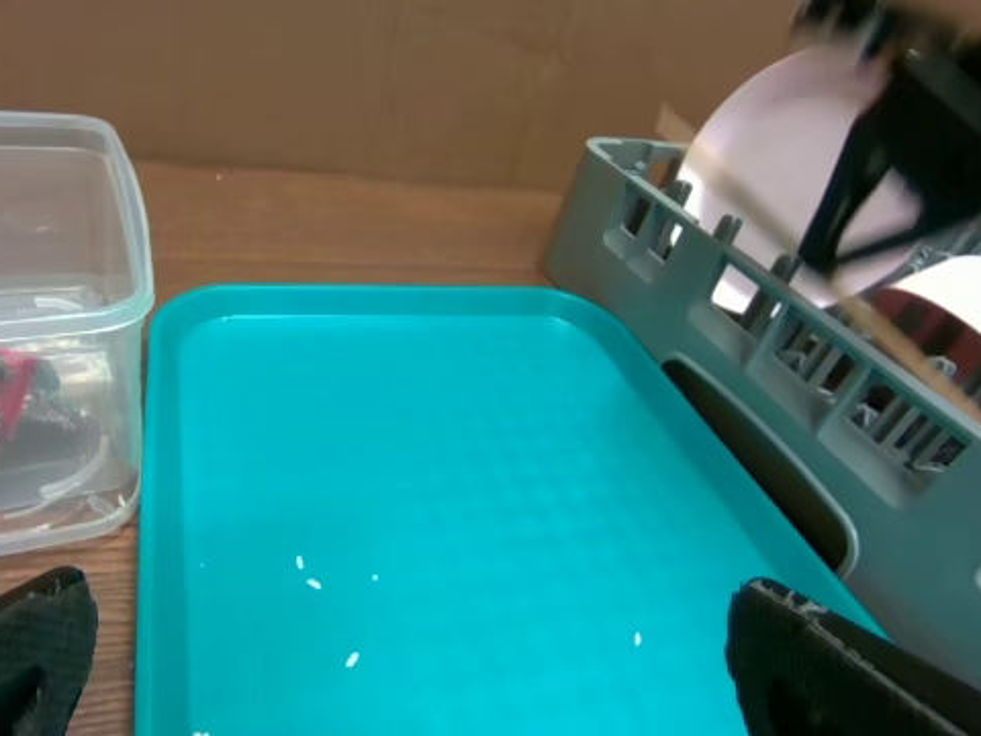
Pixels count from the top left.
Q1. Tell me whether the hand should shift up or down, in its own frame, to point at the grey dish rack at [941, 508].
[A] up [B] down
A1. [B] down

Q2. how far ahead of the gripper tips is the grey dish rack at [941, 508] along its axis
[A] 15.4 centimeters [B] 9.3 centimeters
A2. [A] 15.4 centimeters

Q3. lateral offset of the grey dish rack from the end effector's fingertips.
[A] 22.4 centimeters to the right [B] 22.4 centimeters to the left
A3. [A] 22.4 centimeters to the right

